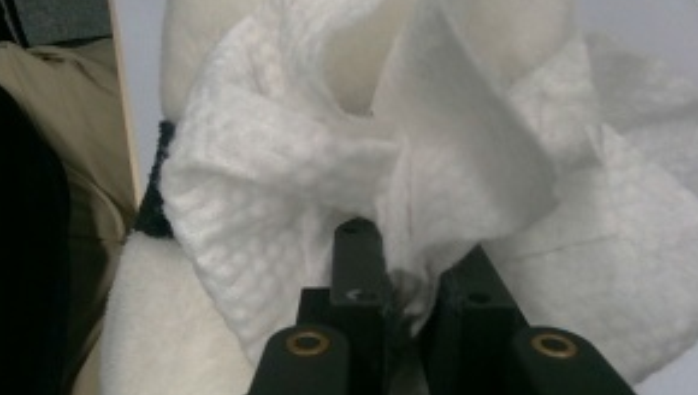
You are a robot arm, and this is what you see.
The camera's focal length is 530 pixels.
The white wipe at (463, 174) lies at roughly 0.096 m from the camera.
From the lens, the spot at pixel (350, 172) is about 0.096 m away.
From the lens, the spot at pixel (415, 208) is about 0.098 m away.
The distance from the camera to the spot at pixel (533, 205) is 0.093 m.
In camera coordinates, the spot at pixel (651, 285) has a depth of 0.101 m.
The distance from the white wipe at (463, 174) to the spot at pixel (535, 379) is 0.043 m.
